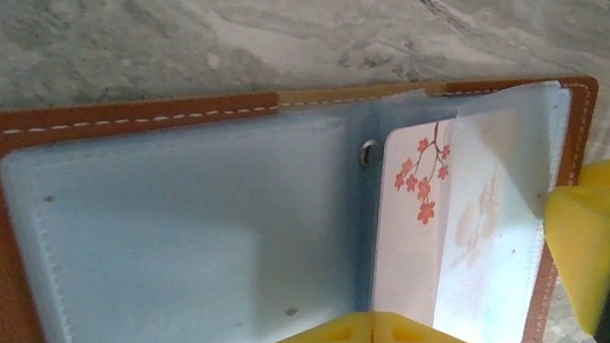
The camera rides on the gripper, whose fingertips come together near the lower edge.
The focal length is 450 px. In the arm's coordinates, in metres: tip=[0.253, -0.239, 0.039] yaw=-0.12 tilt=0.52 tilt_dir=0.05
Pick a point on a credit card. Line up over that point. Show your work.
Credit card: pixel (486, 225)
Where the gripper would land: (326, 281)
Offset right in the picture ≈ 0.045 m
Offset up in the picture ≈ 0.006 m
Picture right, in the arm's axes = (cos(yaw), sin(yaw)) = (cos(-0.12), sin(-0.12)) = (0.993, -0.120)
Picture up, in the arm's axes = (-sin(yaw), cos(yaw)) = (0.120, 0.993)
Move = offset right × picture right + offset up × picture up = 0.045 × (0.993, -0.120) + 0.006 × (0.120, 0.993) = (0.045, 0.001) m
Target = tip + move = (0.253, -0.239) + (0.045, 0.001) = (0.298, -0.238) m
Length of the move = √(0.045² + 0.001²) = 0.045 m
Lined up before the move (within 0.02 m)? 0.045 ≥ 0.02, so no
